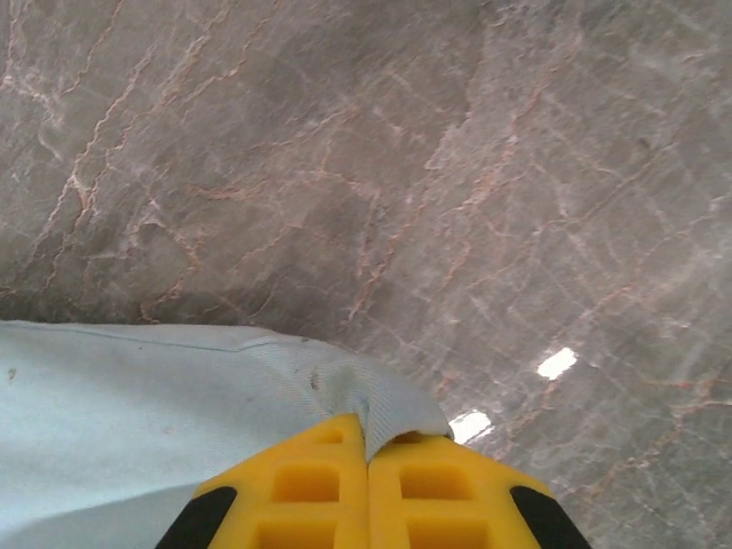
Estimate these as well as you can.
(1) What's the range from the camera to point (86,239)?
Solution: Somewhere near 18 centimetres.
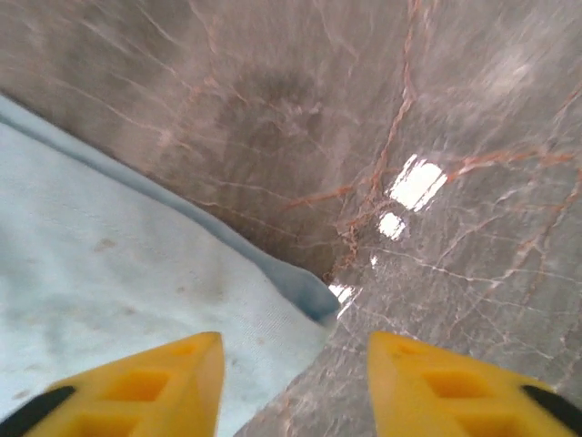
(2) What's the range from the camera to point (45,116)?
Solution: Somewhere near 10 centimetres.
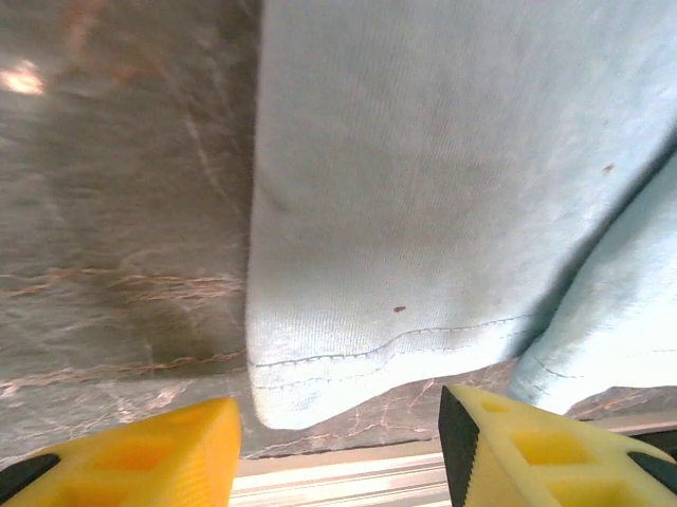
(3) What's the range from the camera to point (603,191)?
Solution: Somewhere near 8 centimetres.
